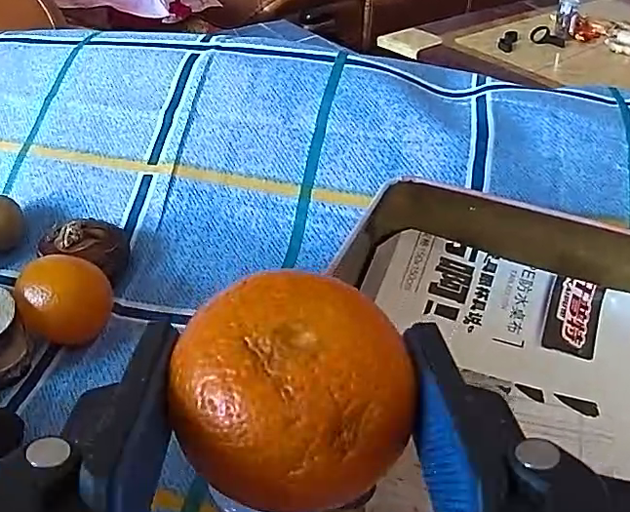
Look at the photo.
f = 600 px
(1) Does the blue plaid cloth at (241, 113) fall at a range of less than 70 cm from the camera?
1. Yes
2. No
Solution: 1
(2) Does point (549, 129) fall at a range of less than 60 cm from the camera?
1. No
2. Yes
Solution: 2
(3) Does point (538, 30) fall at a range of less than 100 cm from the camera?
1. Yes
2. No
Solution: 2
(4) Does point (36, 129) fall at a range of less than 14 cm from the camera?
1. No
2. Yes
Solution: 1
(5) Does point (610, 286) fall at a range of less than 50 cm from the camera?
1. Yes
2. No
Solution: 1
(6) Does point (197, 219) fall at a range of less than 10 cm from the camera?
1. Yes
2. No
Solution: 2
